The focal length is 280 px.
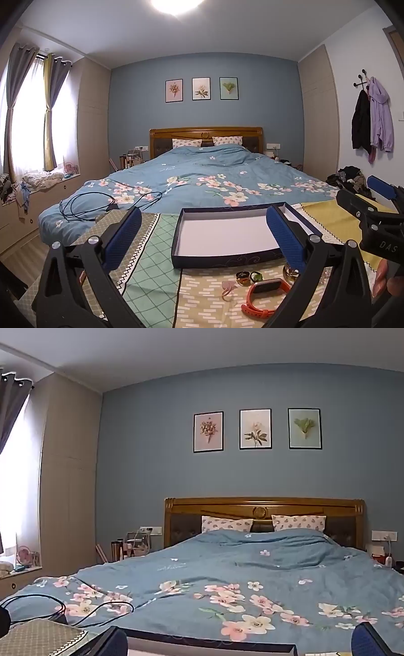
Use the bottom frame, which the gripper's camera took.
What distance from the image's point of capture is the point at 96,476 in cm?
308.5

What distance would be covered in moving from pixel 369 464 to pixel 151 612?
2.273m

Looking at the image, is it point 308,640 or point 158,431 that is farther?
point 158,431

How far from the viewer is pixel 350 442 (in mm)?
2226

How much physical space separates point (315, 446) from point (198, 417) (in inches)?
45.39

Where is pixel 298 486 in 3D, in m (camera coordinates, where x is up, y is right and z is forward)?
(0.070, 0.843, 2.345)

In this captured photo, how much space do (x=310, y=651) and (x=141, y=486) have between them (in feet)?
8.438

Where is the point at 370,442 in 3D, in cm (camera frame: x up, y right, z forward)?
(52.5, 149.0, 216.2)

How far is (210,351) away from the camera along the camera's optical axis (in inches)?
94.09

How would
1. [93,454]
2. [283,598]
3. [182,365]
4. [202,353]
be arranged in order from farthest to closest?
[93,454]
[182,365]
[202,353]
[283,598]

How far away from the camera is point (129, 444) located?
296.6 cm

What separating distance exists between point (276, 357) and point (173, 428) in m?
1.248

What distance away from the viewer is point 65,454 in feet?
8.596

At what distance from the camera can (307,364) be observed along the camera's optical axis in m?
2.419

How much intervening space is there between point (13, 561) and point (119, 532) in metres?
1.211

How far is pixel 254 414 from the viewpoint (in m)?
2.537

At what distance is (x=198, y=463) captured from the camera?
2.671 metres

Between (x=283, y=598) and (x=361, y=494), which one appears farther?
(x=361, y=494)

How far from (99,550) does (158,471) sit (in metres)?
1.109

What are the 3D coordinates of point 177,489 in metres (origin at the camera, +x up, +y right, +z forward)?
(0.030, -0.240, 2.719)

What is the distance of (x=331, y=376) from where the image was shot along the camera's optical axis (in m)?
2.331

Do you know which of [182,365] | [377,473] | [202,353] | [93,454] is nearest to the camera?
[377,473]

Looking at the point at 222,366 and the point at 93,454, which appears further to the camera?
the point at 93,454
